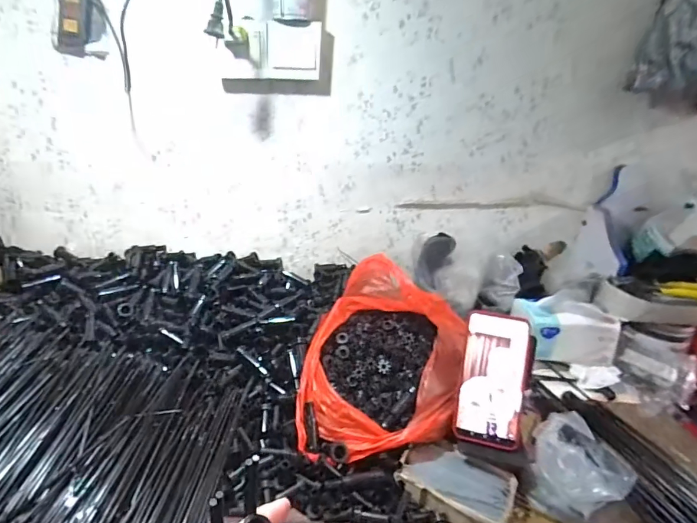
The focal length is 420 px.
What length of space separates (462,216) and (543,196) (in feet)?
0.538

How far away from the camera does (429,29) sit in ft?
2.404

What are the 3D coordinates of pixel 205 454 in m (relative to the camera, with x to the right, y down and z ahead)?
(-0.183, 0.246, 0.519)

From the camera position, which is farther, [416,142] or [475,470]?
[416,142]

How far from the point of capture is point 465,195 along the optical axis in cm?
87.2

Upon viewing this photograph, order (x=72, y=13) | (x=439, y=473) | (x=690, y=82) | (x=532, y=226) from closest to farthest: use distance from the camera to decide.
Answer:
(x=439, y=473)
(x=72, y=13)
(x=690, y=82)
(x=532, y=226)

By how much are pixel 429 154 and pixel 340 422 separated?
530 mm

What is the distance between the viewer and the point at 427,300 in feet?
2.025

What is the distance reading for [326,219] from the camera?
33.81 inches

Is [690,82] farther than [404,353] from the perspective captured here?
Yes

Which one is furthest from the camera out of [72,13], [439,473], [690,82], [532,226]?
[532,226]

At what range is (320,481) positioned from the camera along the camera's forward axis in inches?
20.17

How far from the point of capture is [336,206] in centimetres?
84.8

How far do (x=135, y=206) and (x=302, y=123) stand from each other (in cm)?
37.5

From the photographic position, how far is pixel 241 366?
26.12 inches

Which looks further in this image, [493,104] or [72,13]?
[493,104]

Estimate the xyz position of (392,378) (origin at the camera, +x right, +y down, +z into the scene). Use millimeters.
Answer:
(61, 169, 615)

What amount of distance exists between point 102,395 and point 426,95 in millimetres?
714

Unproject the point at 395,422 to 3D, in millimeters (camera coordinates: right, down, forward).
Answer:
(59, 211, 560)

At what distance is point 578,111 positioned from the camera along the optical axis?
807 millimetres

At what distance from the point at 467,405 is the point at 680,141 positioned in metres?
0.674

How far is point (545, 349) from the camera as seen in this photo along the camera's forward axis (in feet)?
2.508

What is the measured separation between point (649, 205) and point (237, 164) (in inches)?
32.65
